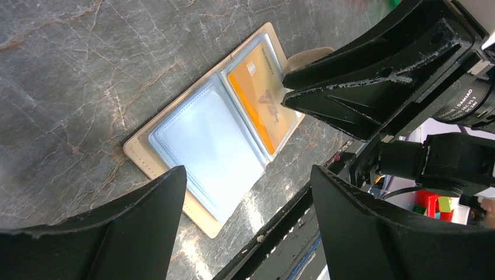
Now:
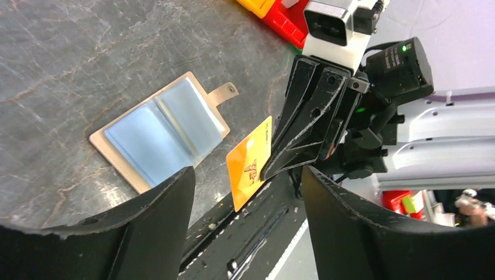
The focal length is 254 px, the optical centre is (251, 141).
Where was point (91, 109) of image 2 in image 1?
[124, 84]
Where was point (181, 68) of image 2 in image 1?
[261, 17]
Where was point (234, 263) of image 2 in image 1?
out of view
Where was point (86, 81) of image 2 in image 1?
[118, 31]
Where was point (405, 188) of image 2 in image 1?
hidden
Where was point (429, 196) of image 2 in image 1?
hidden
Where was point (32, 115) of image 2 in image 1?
[19, 94]
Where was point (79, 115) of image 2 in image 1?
[103, 96]
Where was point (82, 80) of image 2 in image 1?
[111, 27]
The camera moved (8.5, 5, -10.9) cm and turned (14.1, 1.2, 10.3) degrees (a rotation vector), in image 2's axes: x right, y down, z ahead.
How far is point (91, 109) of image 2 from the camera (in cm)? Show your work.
Same point in image 1: (124, 84)
Lens distortion: small
Without the rotation = (124, 84) rotated by (-14.1, -1.2, -10.3) degrees = (116, 171)
Parallax in y = 171 - 109 = 62 px
Pixels from centre = 171 - 141 = 30 px
Depth = (focal length * move down - pixels from centre * move ahead) / parallax = (254 * 5 - 30 * (-10.9)) / 62 = (1270 - (-327)) / 62 = 1597 / 62 = 25.8 cm
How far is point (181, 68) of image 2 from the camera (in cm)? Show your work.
Same point in image 1: (261, 17)
Lens distortion: small
Without the rotation = (261, 17) rotated by (-14.1, -1.2, -10.3) degrees = (240, 88)
Parallax in x = 240 - 181 = 59 px
Pixels from centre = 240 - 251 = -11 px
Depth = (focal length * move right - pixels from centre * move ahead) / parallax = (254 * 8.5 - (-11) * (-10.9)) / 59 = (2159 - 119.9) / 59 = 2039.1 / 59 = 34.6 cm
